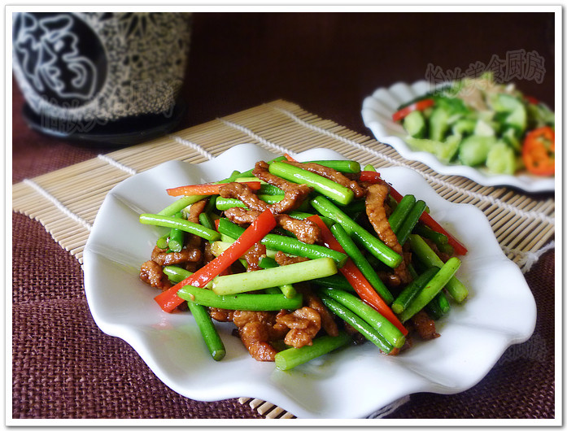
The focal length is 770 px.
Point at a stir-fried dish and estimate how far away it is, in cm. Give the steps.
Location: (303, 262)
Endpoints: (154, 250), (455, 272)
Size in the image = sqrt((455 - 154)^2 + (272 - 250)^2) = 302 px
True size ≈ 16.6 cm
Depth = focal length * true size / size in the image = 770 * 16.6 / 302 = 42.3 cm
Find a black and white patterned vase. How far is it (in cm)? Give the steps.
Location: (98, 64)
Endpoints: (14, 71), (186, 59)
Size in the image = sqrt((186 - 14)^2 + (71 - 59)^2) = 172 px
True size ≈ 13.1 cm
Depth = focal length * true size / size in the image = 770 * 13.1 / 172 = 58.6 cm
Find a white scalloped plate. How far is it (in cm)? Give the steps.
Location: (330, 372)
Endpoints: (86, 280), (525, 339)
Size in the image = sqrt((525 - 86)^2 + (339 - 280)^2) = 443 px
True size ≈ 23.4 cm
Depth = focal length * true size / size in the image = 770 * 23.4 / 443 = 40.7 cm
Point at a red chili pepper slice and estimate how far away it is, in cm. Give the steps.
Location: (219, 262)
Endpoints: (162, 307), (274, 218)
Size in the image = sqrt((274 - 162)^2 + (307 - 218)^2) = 143 px
True size ≈ 7.9 cm
Depth = focal length * true size / size in the image = 770 * 7.9 / 143 = 42.5 cm
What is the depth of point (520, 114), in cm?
50.9
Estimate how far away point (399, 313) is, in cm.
41.2
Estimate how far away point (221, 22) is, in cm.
75.6
